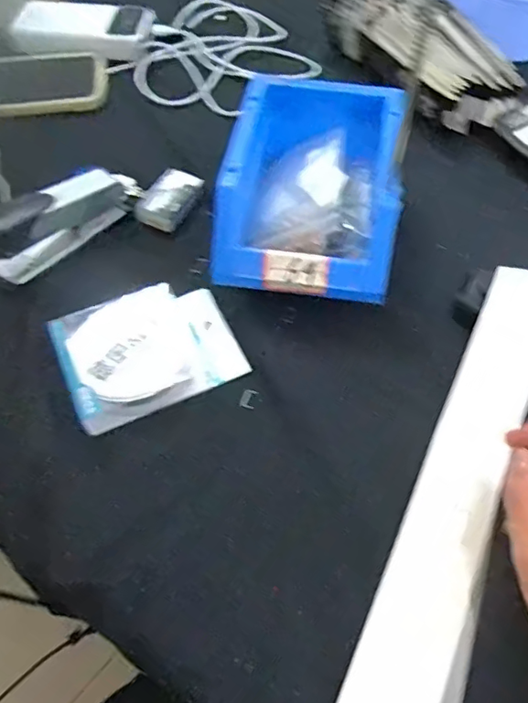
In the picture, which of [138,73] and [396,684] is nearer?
[396,684]

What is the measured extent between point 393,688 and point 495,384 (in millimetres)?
195

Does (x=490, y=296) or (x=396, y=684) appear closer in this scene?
(x=396, y=684)

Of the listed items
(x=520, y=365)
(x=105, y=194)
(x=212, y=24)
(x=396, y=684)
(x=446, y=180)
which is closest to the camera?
(x=396, y=684)

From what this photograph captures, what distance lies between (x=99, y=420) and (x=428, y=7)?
0.530 metres

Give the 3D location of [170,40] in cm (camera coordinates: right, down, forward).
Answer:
(-9.2, -31.2, 57.9)

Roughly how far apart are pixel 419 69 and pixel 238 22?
0.241 meters

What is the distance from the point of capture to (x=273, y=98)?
44.1 centimetres

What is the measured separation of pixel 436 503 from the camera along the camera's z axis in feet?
1.129

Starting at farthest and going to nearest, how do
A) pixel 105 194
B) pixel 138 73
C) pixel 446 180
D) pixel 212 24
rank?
1. pixel 212 24
2. pixel 138 73
3. pixel 446 180
4. pixel 105 194

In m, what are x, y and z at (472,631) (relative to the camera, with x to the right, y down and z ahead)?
(0.114, 0.152, 0.304)

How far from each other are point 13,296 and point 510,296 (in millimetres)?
370

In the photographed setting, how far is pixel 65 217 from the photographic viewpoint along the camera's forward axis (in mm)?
439

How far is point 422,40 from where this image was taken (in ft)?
1.737

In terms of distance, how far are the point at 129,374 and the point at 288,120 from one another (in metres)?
0.234

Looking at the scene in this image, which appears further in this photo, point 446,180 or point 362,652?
point 446,180

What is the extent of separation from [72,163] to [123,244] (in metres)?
0.145

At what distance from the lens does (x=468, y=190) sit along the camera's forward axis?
1.619ft

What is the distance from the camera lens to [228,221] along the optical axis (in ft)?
1.340

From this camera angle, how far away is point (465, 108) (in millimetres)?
509

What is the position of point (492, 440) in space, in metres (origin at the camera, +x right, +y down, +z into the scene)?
(0.149, 0.057, 0.361)

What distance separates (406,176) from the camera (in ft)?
1.636

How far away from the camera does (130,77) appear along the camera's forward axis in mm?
547
